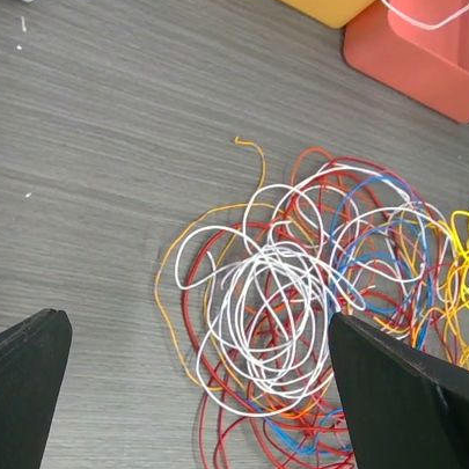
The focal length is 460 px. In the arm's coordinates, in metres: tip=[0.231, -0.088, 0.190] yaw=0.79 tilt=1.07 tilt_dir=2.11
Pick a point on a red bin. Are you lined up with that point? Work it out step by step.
Red bin: pixel (439, 71)
Spot straight below the gripper: (91, 329)
Gap right in the picture ≈ 0.295 m
Gap up in the picture ≈ 0.233 m
Picture right, in the arm's axes = (cos(yaw), sin(yaw)) = (cos(0.79), sin(0.79)) = (0.704, 0.710)
Picture up, in the arm's axes = (-sin(yaw), cos(yaw)) = (-0.710, 0.704)
Move = gap right · picture right + gap up · picture up = 0.295 · (0.704, 0.710) + 0.233 · (-0.710, 0.704) = (0.042, 0.373) m
New position = tip + move = (0.231, -0.088) + (0.042, 0.373) = (0.273, 0.285) m
Length of the move = √(0.042² + 0.373²) = 0.375 m
Lined up (within 0.02 m)? 0.375 ≥ 0.02, so no
